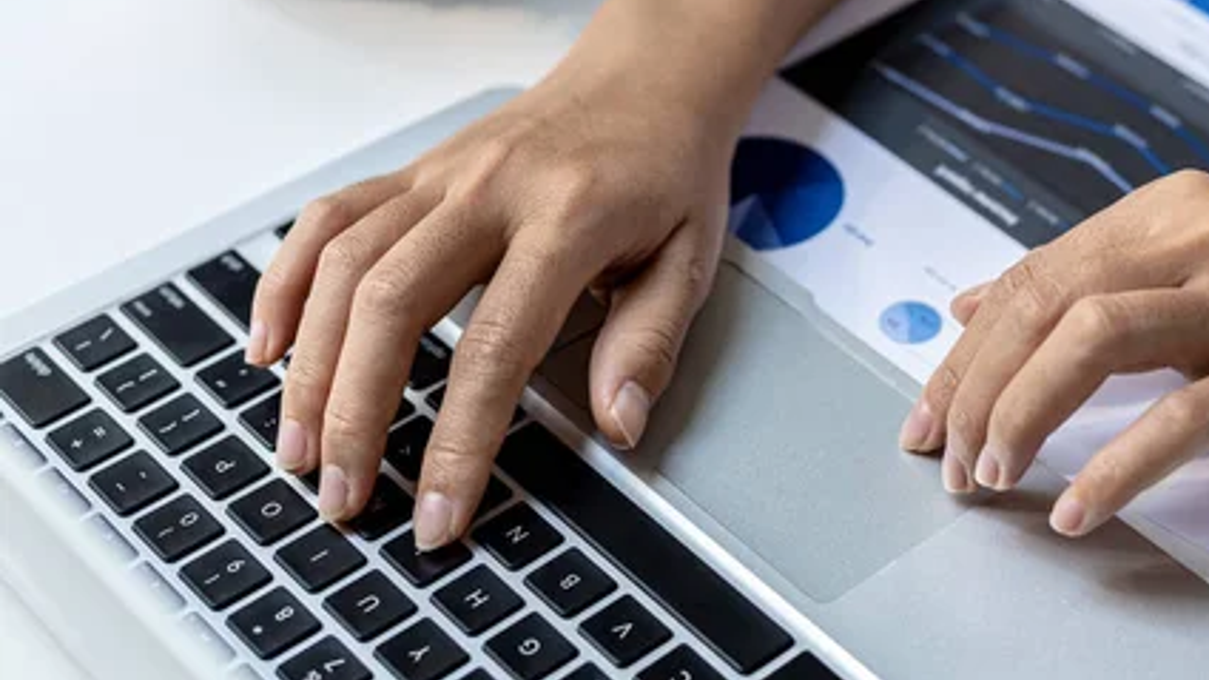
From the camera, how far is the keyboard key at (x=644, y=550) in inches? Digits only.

26.1

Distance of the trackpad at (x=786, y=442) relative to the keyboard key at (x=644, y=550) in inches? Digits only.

2.0

